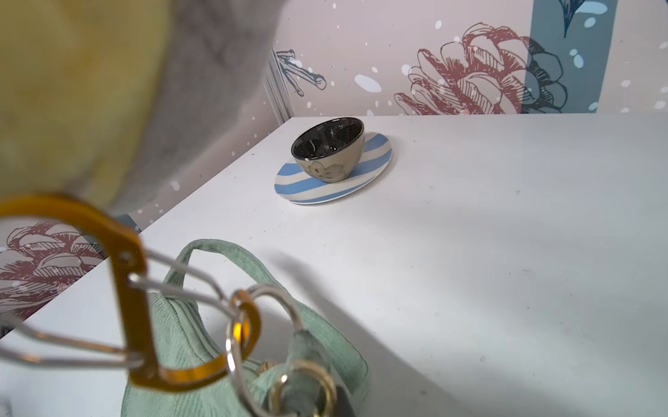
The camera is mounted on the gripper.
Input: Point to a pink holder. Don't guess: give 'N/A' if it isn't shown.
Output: N/A
Input: Locate the blue-striped plate and estimate the distance from the camera (m). Don't guess: give 'N/A' if it isn't shown.
Output: <379, 150>, 0.505 m
Input: what is distance of the spot at <655, 16> to the camera
[m] Number only.
Output: 0.394
